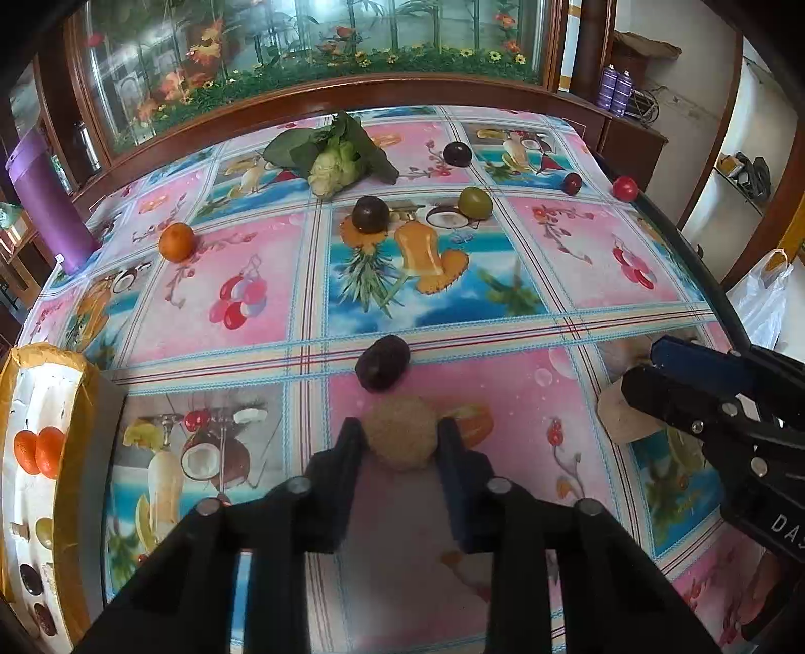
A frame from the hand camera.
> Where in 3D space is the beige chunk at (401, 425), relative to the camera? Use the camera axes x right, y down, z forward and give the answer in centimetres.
(0.1, 3.0, 11.3)
